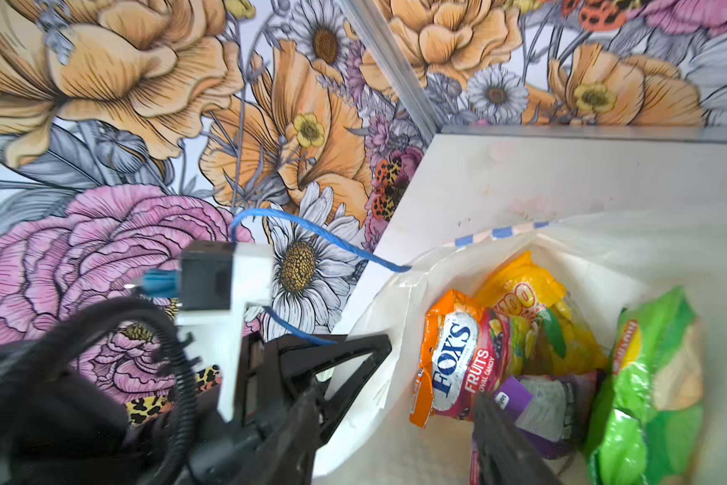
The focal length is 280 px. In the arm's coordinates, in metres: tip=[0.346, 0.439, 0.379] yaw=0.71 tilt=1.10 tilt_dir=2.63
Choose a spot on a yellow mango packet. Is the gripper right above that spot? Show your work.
Yellow mango packet: at (521, 290)
Going straight down, the gripper lands at: (529, 416)
Offset right in the image ~ 0.013 m, after correcting for the viewing angle (in raw pixels, the point is left of the landing spot)
Offset up in the image ~ 0.125 m
Image right, in the arm's axes = (cos(yaw), sin(yaw)) = (cos(0.71), sin(0.71)) = (0.758, 0.652)
Image up, in the arm's axes = (-sin(yaw), cos(yaw)) = (-0.652, 0.758)
Move = offset right * image right + offset up * image up = 0.013 * (0.758, 0.652) + 0.125 * (-0.652, 0.758) = (-0.072, 0.103) m
New position = tip + move = (0.346, 0.439) + (-0.072, 0.103) = (0.274, 0.542) m
Length of the move = sqrt((-0.072)**2 + 0.103**2) = 0.126 m
Lined up (within 0.02 m)? 0.126 >= 0.02, so no
